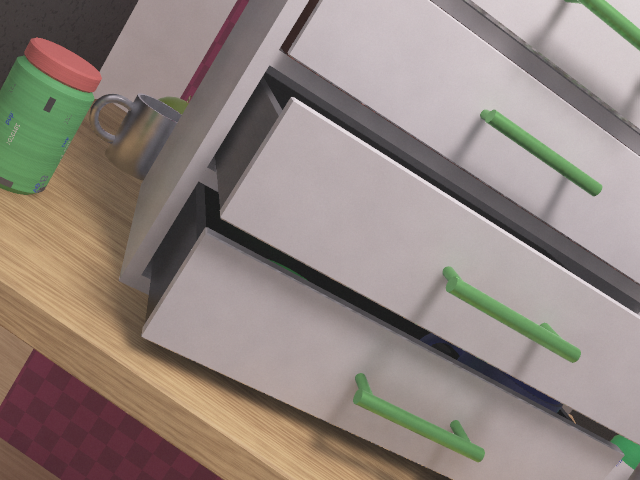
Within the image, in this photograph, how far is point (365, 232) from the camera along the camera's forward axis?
0.450 meters

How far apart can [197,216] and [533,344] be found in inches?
10.18

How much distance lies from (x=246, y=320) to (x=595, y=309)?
247 mm

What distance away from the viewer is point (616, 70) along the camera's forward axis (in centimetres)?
53.7

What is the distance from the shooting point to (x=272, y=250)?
28.85 inches

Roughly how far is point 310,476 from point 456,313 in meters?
0.146

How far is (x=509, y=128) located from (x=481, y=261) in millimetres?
102

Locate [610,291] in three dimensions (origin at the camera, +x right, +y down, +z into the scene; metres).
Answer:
(0.281, 0.050, 0.682)

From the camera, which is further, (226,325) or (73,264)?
(73,264)

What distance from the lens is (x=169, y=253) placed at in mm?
535

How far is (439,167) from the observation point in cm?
55.6

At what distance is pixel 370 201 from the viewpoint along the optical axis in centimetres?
44.2

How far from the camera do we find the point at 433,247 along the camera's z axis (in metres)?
0.462

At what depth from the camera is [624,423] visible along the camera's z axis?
54.5 centimetres

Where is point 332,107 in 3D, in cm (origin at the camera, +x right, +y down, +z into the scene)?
(1.4, -14.6, 78.0)

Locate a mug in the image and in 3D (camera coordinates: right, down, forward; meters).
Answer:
(135,132), at (-0.201, -0.117, 0.770)

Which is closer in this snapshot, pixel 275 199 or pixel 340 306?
pixel 275 199

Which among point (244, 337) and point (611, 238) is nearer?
point (244, 337)
